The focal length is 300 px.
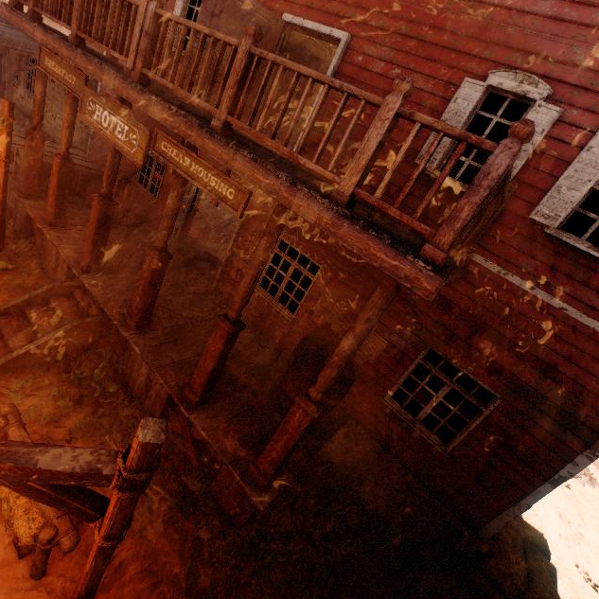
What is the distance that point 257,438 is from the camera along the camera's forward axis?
5.01 m

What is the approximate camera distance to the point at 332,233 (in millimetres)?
2777

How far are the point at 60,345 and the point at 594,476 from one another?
18.3m

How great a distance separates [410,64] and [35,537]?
846 cm

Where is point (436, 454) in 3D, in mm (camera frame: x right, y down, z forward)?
(2580, 2915, 5679)

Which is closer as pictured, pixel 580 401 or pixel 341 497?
pixel 580 401

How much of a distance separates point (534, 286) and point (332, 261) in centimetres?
345

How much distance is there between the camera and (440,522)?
5.89 m

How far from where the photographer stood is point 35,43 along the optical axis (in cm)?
1053

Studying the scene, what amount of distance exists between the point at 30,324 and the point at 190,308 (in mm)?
2972

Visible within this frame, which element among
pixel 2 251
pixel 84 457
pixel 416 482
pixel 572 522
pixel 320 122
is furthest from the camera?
pixel 572 522

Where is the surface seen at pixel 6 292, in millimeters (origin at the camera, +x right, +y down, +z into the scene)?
(-6127, -139, 6360)

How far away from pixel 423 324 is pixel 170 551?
5.19 m

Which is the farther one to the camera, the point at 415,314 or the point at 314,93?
the point at 314,93

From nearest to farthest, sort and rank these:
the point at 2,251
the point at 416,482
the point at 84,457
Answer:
1. the point at 84,457
2. the point at 416,482
3. the point at 2,251

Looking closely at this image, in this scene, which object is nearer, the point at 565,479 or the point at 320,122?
the point at 565,479

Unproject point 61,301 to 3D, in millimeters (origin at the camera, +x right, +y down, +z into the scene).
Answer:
(-4685, 37, 5978)

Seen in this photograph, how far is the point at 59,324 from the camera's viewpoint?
5.74 m

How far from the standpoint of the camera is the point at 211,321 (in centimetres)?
711

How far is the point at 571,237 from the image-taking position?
4.30 metres

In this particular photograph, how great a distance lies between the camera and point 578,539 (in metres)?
8.29

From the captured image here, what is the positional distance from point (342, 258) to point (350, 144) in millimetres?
2233

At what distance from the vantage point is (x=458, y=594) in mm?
5380
